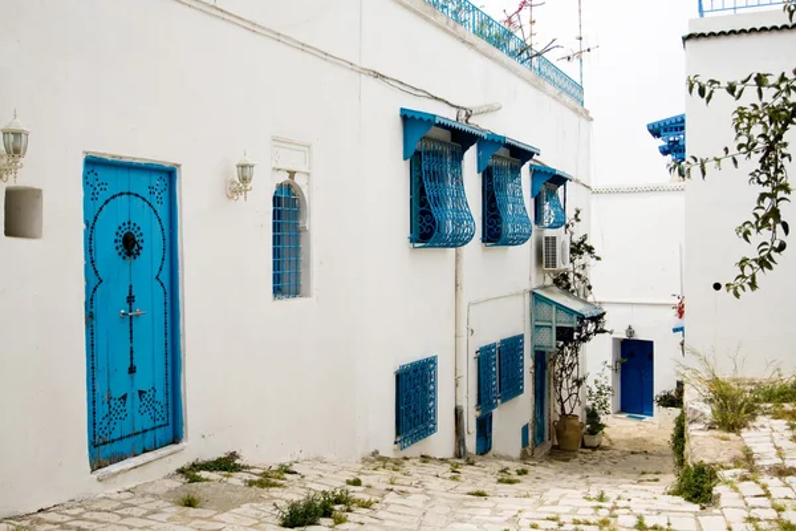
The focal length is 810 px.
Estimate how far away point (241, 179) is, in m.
6.164
